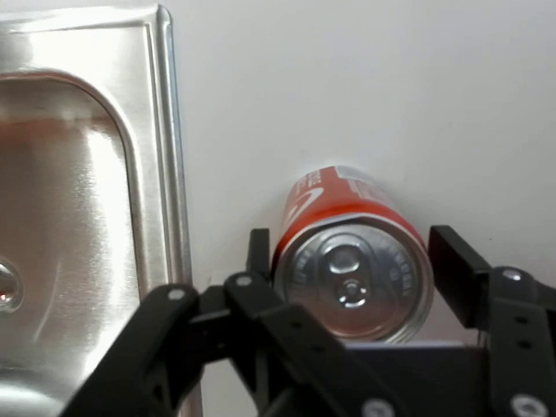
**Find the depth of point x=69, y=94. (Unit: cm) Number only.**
24.9

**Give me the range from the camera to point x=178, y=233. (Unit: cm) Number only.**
25.6

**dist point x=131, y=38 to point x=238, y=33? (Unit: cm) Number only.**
5.9

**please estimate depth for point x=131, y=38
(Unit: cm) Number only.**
23.4

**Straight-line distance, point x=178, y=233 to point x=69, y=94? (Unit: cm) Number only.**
10.4

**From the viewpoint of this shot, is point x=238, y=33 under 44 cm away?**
yes

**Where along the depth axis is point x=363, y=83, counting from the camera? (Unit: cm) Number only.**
23.1

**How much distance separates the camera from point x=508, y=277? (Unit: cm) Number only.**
12.3

